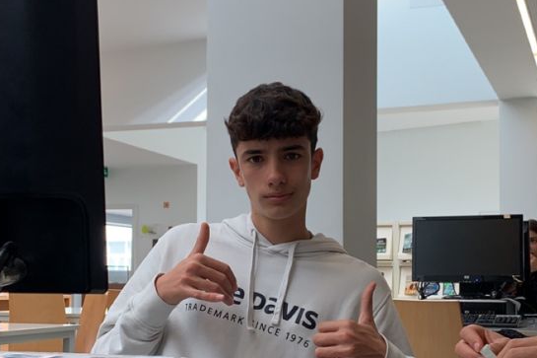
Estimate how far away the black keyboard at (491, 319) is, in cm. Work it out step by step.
Endpoints: (461, 318), (520, 323)
True span: about 23.5 cm
Apparent span = sqrt((520 - 461)^2 + (323 - 318)^2) = 59 px
Focal length: about 820 px
Depth = focal length * true span / apparent span = 820 * 23.5 / 59 = 326.6 cm
